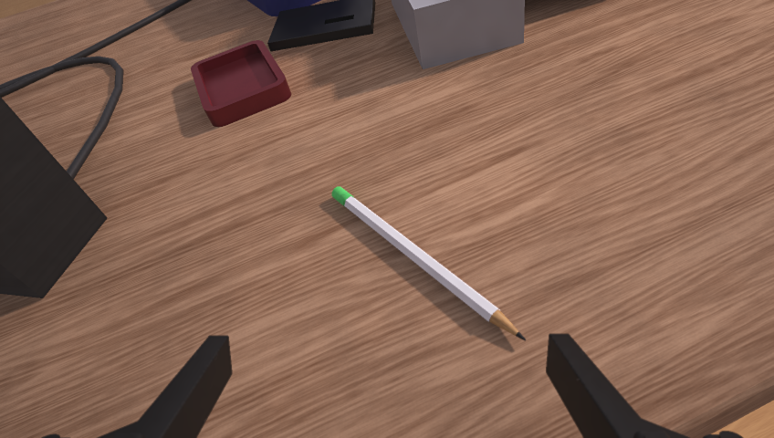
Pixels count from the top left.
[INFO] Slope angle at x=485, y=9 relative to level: 90 degrees
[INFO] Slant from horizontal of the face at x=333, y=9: 0 degrees
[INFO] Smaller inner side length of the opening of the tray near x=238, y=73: 5.0 centimetres
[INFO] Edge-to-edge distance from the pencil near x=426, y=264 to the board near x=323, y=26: 18.5 centimetres
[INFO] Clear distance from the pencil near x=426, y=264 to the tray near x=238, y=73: 11.5 centimetres
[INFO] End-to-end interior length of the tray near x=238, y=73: 7.4 centimetres
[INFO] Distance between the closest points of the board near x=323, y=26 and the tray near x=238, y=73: 0.6 centimetres
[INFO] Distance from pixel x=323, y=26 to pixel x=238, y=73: 8.1 centimetres
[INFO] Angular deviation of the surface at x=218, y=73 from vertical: 89 degrees
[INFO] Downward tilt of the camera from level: 46 degrees
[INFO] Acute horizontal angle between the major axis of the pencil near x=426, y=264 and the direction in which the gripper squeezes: 50 degrees
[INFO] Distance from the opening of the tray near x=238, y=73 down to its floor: 0.8 centimetres
